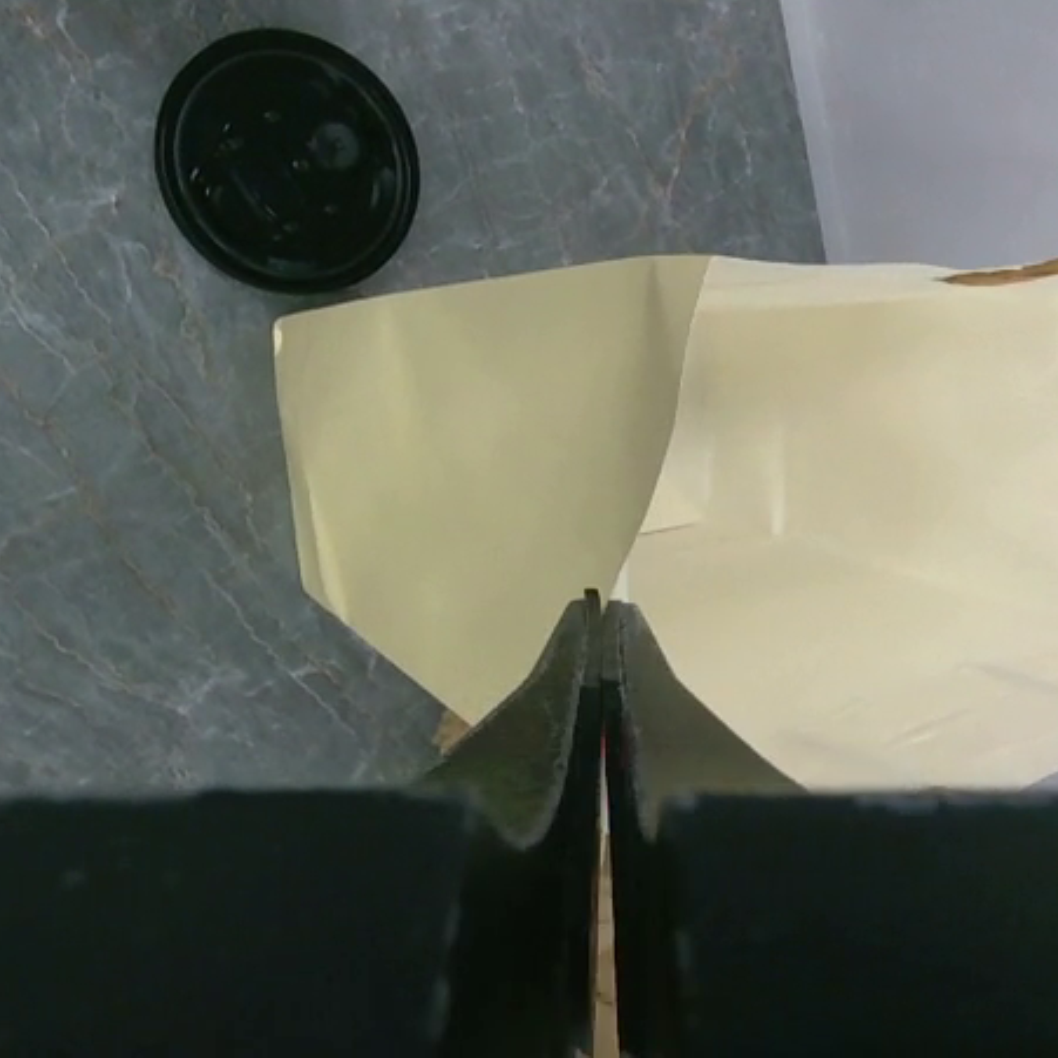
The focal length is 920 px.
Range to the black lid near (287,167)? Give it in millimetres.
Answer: 337
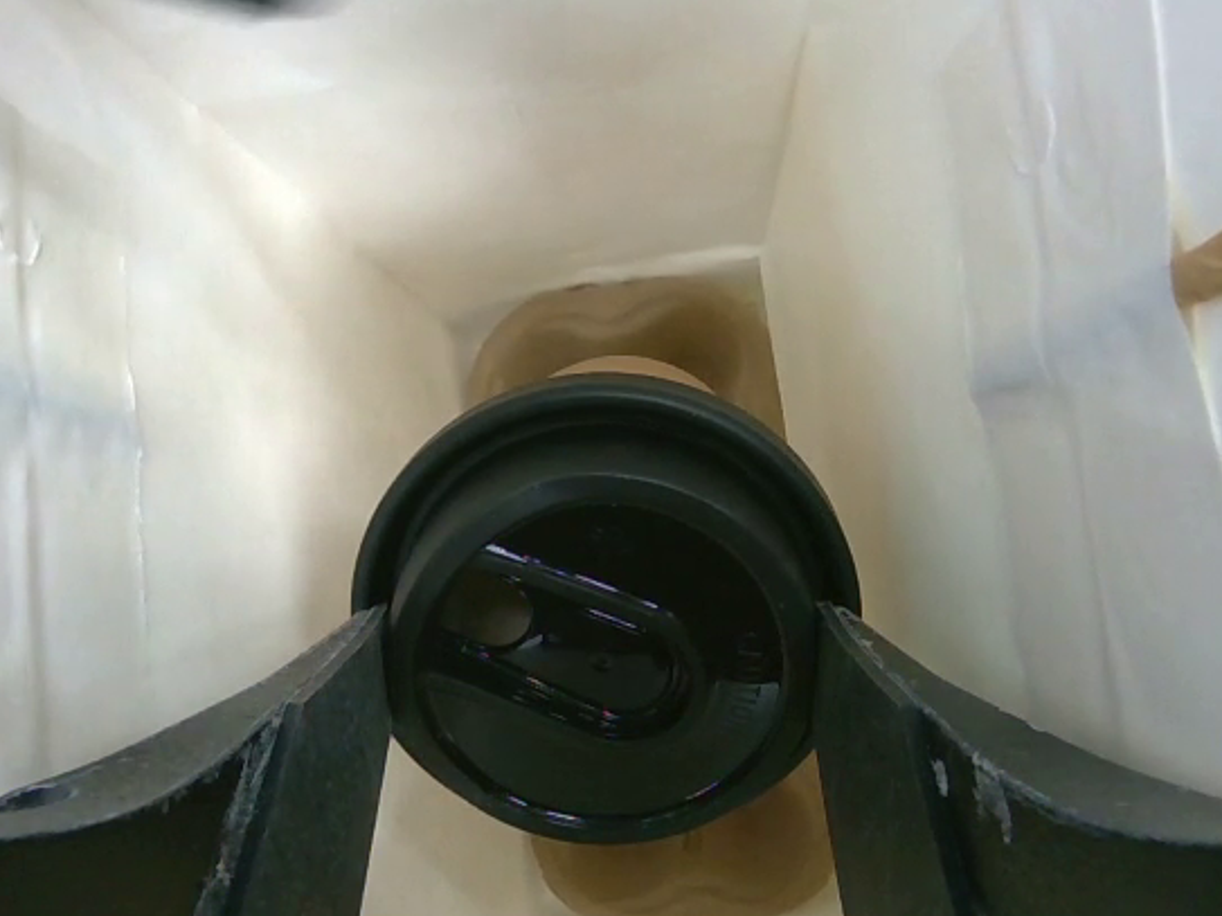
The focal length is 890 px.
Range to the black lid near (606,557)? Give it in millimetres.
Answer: 137
